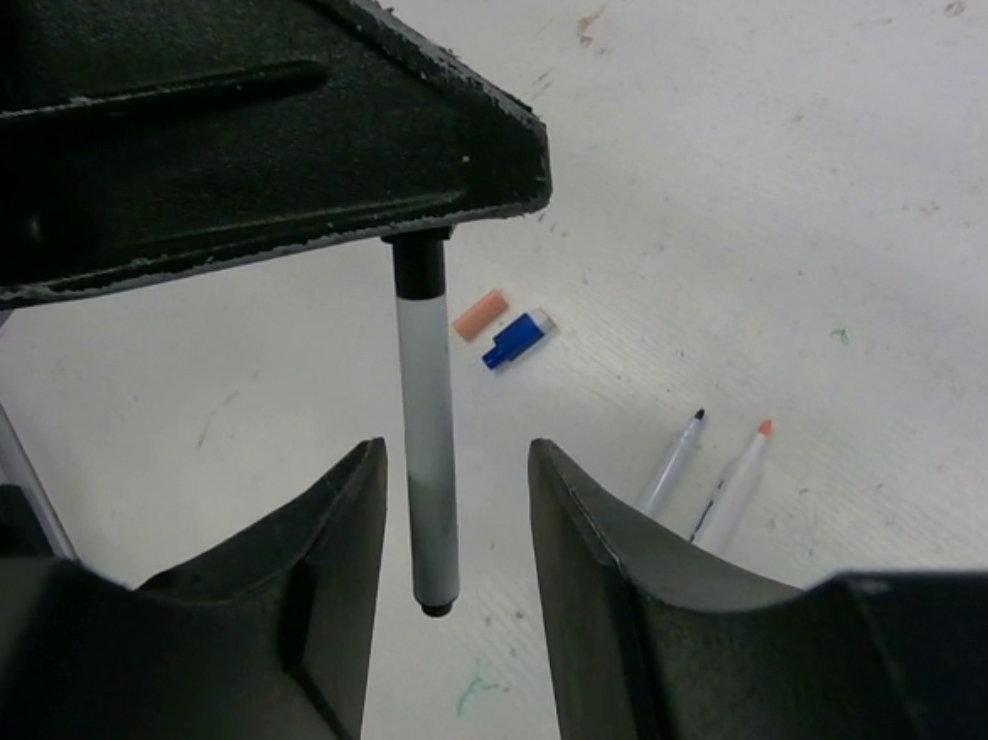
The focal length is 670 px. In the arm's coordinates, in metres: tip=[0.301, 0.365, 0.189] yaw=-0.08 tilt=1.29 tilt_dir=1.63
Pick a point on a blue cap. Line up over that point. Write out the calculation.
Blue cap: pixel (528, 327)
Going straight down, the gripper lands at: (622, 517)
Error right in the picture: about -0.037 m
Error up in the picture: about 0.093 m
Picture right, in the arm's axes = (cos(yaw), sin(yaw)) = (cos(-0.08), sin(-0.08)) = (0.997, -0.080)
Picture up, in the arm's axes = (-sin(yaw), cos(yaw)) = (0.080, 0.997)
Move = error right * picture right + error up * picture up = -0.037 * (0.997, -0.080) + 0.093 * (0.080, 0.997) = (-0.029, 0.096) m
Goal = tip + move = (0.301, 0.365) + (-0.029, 0.096) = (0.272, 0.461) m
Distance to move = sqrt((-0.029)^2 + 0.096^2) = 0.100 m
Lined up before the move (within 0.02 m)? 0.100 >= 0.02, so no
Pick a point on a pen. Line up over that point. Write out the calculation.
Pen: pixel (668, 479)
Going straight down, the gripper lands at: (622, 517)
Error right in the picture: about 0.021 m
Error up in the picture: about 0.016 m
Picture right, in the arm's axes = (cos(yaw), sin(yaw)) = (cos(-0.08), sin(-0.08)) = (0.997, -0.080)
Picture up, in the arm's axes = (-sin(yaw), cos(yaw)) = (0.080, 0.997)
Move = error right * picture right + error up * picture up = 0.021 * (0.997, -0.080) + 0.016 * (0.080, 0.997) = (0.022, 0.014) m
Goal = tip + move = (0.301, 0.365) + (0.022, 0.014) = (0.323, 0.379) m
Distance to move = sqrt(0.022^2 + 0.014^2) = 0.026 m
Lined up before the move (within 0.02 m)? 0.026 >= 0.02, so no
